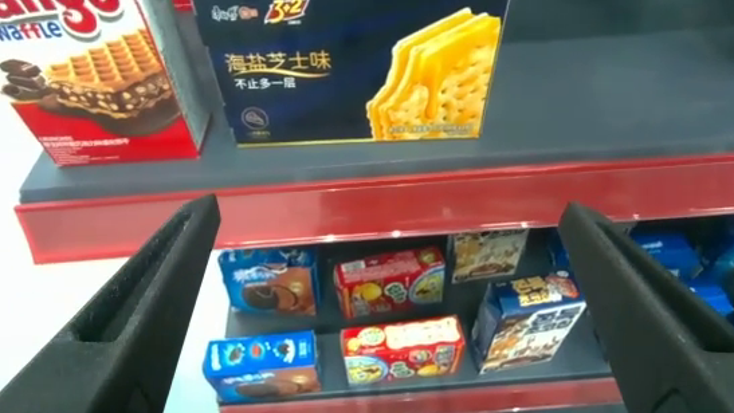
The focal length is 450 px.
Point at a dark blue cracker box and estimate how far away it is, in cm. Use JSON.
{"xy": [353, 62], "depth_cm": 24.1}
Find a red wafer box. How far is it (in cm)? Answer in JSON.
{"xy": [85, 70], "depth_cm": 24.2}
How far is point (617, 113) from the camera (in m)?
0.290
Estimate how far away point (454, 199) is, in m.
0.278
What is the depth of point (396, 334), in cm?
55.1
